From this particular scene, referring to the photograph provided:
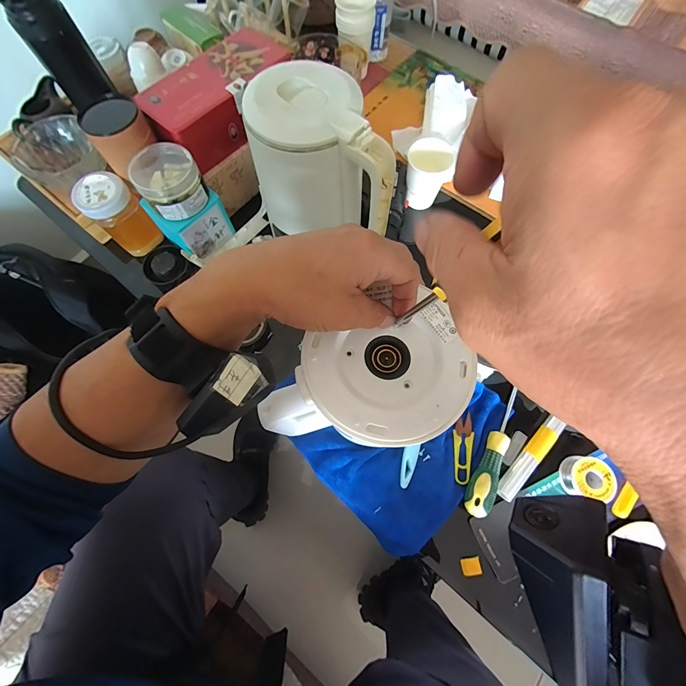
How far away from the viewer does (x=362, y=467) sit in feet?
1.382

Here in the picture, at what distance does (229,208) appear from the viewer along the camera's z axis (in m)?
0.545

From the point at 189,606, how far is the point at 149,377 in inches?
12.65

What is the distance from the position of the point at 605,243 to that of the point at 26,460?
30.8 centimetres

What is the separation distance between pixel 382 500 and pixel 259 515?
468 mm

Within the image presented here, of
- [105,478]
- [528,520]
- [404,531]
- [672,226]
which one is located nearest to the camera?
[672,226]

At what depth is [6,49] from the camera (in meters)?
0.614

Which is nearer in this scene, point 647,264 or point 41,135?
point 647,264

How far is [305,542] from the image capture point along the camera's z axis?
82.5 cm

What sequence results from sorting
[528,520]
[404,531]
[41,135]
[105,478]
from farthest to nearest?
[41,135] → [404,531] → [105,478] → [528,520]

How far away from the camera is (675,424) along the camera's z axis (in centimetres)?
6.3

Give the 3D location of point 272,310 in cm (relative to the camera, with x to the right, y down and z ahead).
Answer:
(-4.5, -2.1, 20.3)

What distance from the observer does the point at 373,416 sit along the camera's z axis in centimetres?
24.1

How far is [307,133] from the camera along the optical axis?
325 millimetres

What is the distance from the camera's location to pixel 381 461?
1.386 feet

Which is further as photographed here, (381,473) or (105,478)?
(381,473)

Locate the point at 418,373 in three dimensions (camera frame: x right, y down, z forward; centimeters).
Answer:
(6.1, 2.5, 25.9)

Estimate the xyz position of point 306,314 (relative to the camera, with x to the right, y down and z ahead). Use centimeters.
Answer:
(-2.4, -1.8, 20.7)

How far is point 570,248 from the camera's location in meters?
0.073

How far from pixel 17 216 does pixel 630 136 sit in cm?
98.2

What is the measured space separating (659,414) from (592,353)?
16 mm
